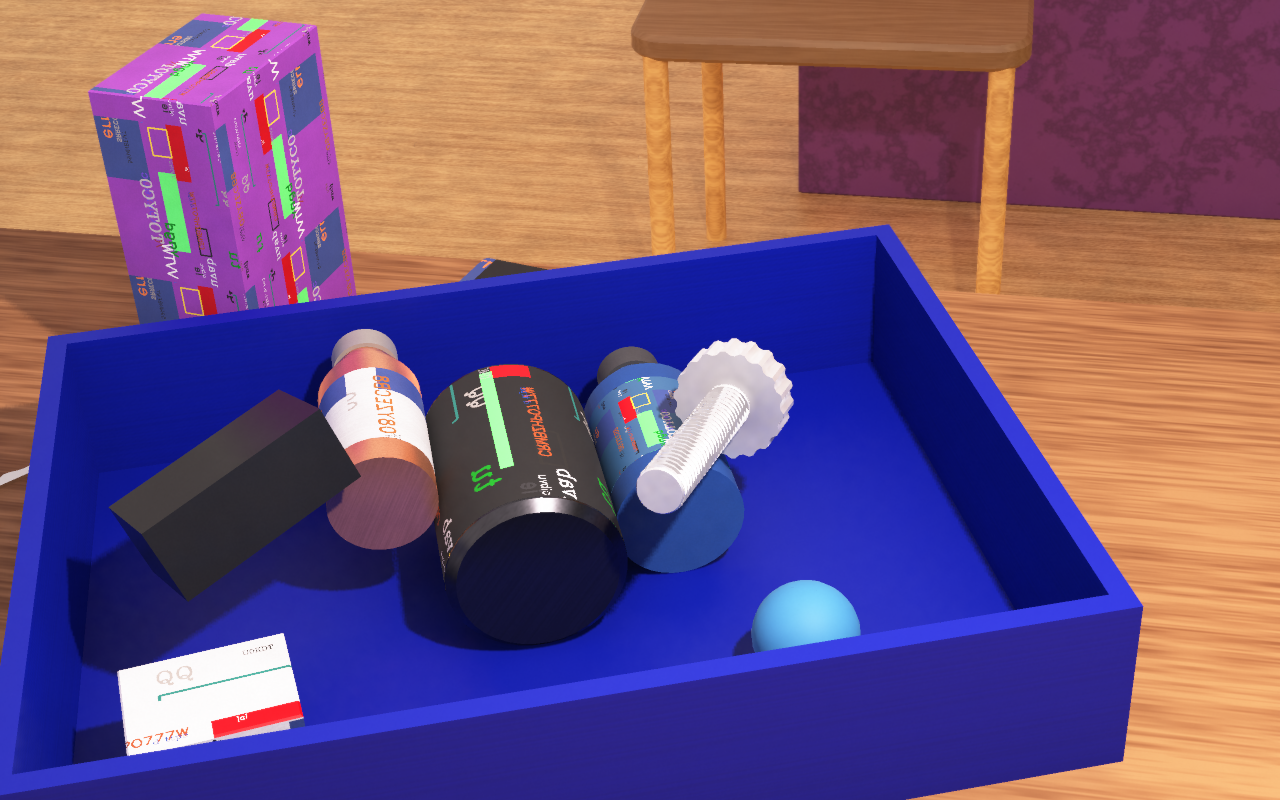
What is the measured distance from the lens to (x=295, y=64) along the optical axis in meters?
0.890

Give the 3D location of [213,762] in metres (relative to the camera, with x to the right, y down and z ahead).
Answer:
(-0.141, 0.120, 0.617)

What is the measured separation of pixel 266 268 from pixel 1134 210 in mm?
1946

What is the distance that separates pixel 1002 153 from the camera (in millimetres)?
2048

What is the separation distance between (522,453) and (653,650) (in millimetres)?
97

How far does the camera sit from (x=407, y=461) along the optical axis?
75.0 centimetres

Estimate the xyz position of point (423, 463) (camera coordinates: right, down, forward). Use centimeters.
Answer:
(-8.8, 2.6, 75.8)

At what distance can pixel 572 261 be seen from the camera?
2.581m

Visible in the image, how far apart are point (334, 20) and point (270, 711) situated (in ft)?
9.368

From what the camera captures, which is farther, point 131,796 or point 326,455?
point 326,455

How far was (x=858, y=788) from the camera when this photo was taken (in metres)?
0.682

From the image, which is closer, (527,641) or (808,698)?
(808,698)

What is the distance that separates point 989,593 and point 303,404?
0.294 m

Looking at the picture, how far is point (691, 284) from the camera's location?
89.5 centimetres

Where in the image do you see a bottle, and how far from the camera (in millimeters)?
[630,443], 797 millimeters

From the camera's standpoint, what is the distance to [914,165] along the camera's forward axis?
8.716 feet

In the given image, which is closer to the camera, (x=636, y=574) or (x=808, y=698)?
(x=808, y=698)

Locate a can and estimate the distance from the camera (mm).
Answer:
(522, 507), 727 mm

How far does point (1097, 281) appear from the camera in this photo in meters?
2.469
